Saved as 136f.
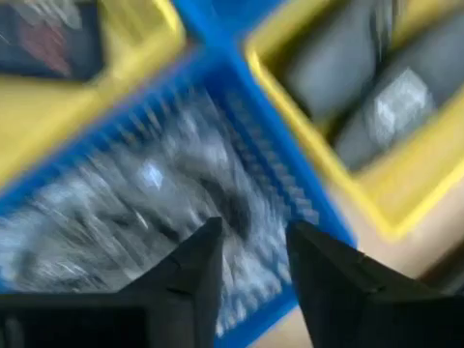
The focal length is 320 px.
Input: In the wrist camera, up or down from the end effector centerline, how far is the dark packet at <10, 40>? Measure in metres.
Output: Just 0.064 meters up.
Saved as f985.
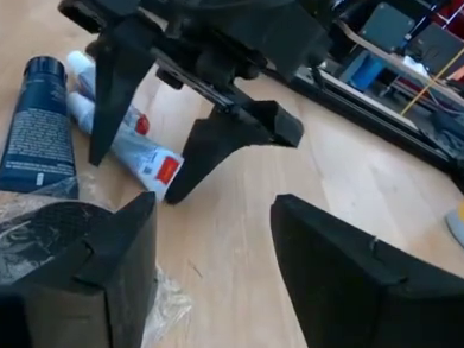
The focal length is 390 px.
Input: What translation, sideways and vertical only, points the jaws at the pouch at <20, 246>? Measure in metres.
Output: 0.083 meters left and 0.052 meters down.
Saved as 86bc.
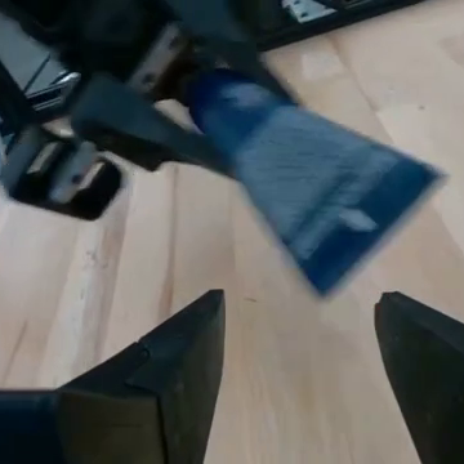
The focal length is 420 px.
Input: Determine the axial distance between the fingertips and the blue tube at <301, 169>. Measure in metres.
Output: About 0.030 meters along the axis.
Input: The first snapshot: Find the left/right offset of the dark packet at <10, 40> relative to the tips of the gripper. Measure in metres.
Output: Should be 0.112 meters left.
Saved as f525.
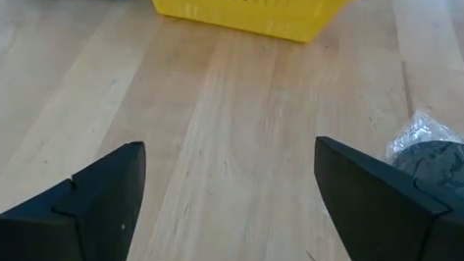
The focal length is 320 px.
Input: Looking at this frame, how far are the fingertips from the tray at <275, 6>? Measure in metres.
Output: Distance is 0.144 meters.
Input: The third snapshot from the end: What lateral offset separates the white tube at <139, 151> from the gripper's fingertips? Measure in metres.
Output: Just about 0.035 meters left.
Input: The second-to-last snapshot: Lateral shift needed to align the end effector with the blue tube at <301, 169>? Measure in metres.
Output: Just about 0.002 meters right.
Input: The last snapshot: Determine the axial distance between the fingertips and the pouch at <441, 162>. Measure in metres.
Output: The pouch at <441, 162>: 0.062 meters.
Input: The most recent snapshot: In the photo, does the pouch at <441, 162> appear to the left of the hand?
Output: no
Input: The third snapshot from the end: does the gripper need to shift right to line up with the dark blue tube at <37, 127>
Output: no
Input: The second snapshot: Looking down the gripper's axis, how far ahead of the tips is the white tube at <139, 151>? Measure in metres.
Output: Approx. 0.140 meters.
